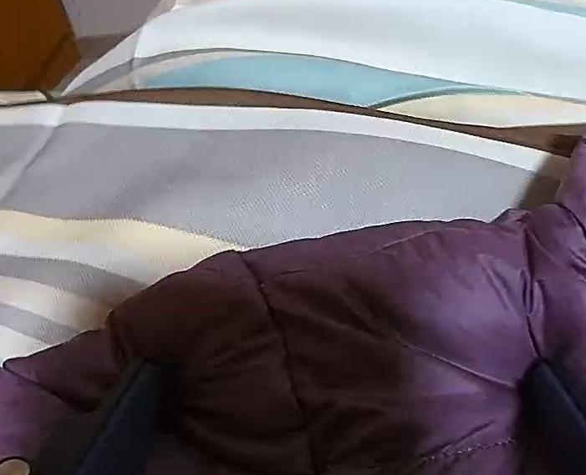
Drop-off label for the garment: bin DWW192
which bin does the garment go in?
It goes in bin DWW192.
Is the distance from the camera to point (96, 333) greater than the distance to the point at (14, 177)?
no
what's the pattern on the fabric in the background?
It has wavy, curving bands in grey, white, cream and light blue.
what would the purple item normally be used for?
It's a padded garment, normally worn to keep warm.
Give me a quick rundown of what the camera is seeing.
A puffy purple garment fills the lower part of the view, with two dark gripper fingers over it at the bottom. Behind it is patterned fabric with curved bands, and there's a bit of brown in the top left corner.
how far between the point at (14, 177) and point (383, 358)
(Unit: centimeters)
15.9 centimeters
